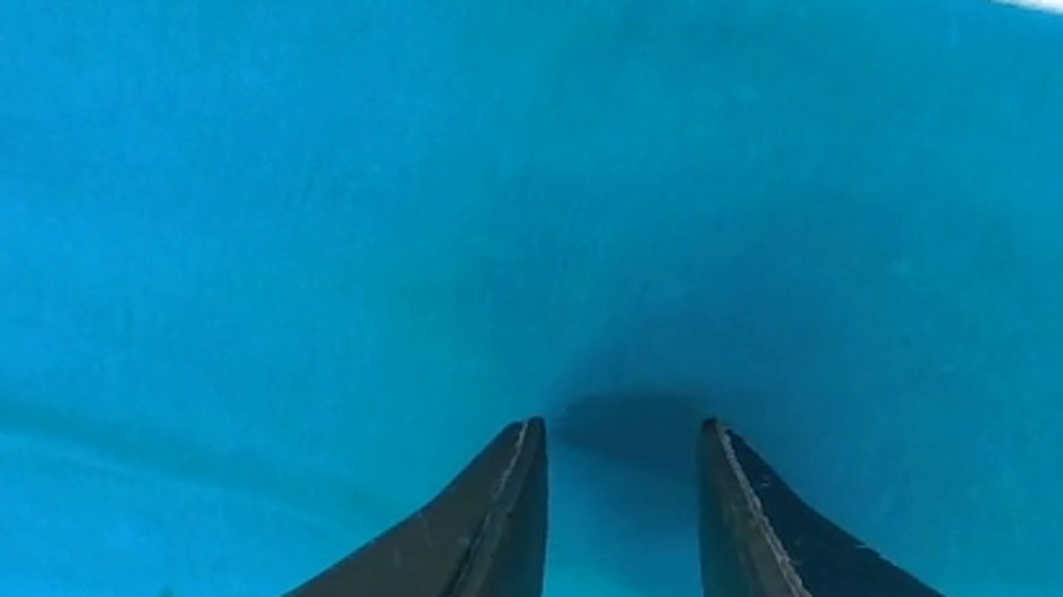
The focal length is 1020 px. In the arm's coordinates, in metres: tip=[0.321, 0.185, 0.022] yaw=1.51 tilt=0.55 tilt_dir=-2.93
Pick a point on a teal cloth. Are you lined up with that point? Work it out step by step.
Teal cloth: at (213, 192)
Where the gripper would land: (631, 416)
Error right in the image ≈ -0.063 m
Error up in the image ≈ 0.034 m
Image right, in the arm's axes = (cos(yaw), sin(yaw)) = (cos(1.51), sin(1.51)) = (0.061, 0.998)
Image up, in the arm's axes = (-sin(yaw), cos(yaw)) = (-0.998, 0.061)
Move = error right * image right + error up * image up = -0.063 * (0.061, 0.998) + 0.034 * (-0.998, 0.061) = (-0.038, -0.061) m
New position = tip + move = (0.321, 0.185) + (-0.038, -0.061) = (0.283, 0.124) m
Distance to move = sqrt((-0.038)^2 + (-0.061)^2) = 0.072 m
Lined up (within 0.02 m)? 0.072 >= 0.02, so no
